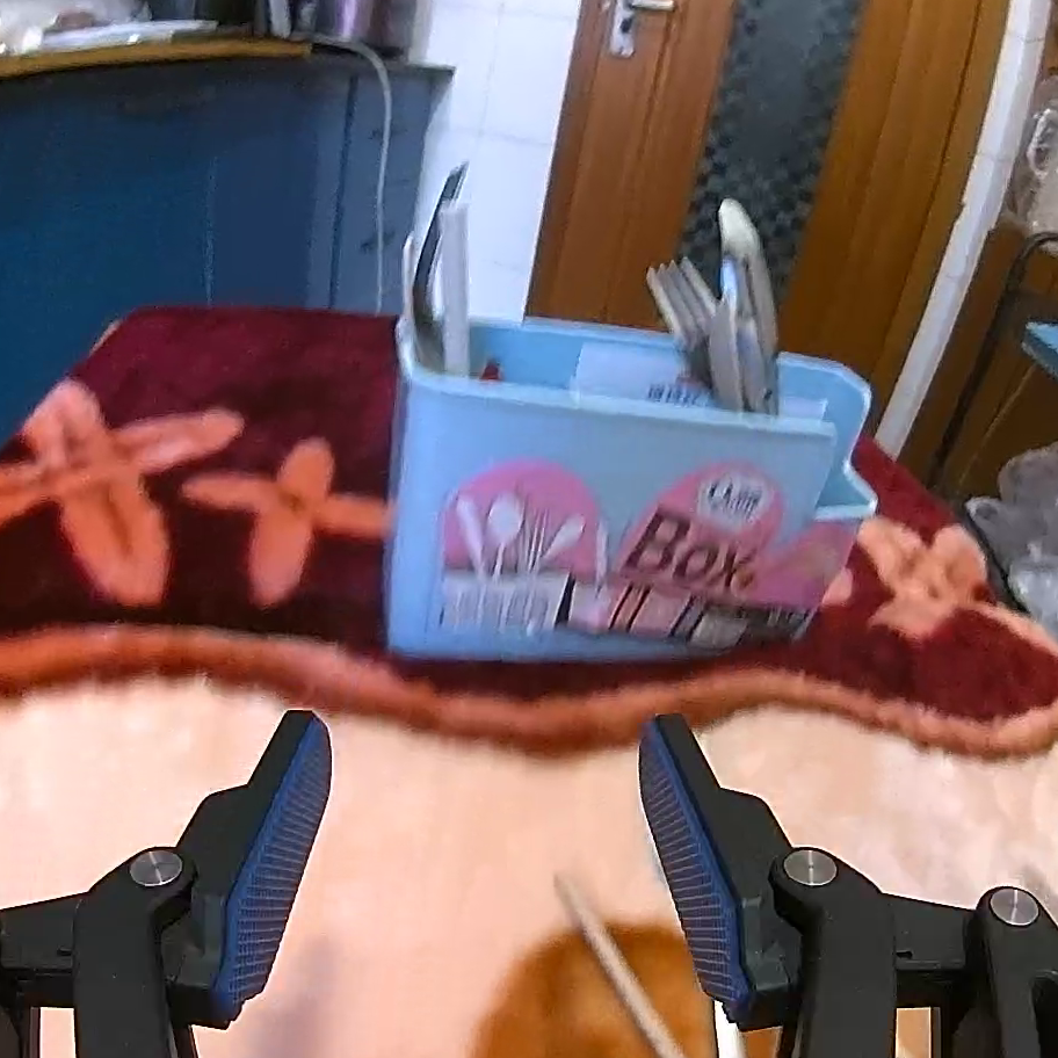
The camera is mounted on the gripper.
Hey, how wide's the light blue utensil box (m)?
0.125
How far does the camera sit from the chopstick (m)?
0.157
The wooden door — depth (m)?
1.060
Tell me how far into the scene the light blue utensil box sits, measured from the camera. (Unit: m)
0.229
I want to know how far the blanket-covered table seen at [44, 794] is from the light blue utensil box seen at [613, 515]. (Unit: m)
0.202
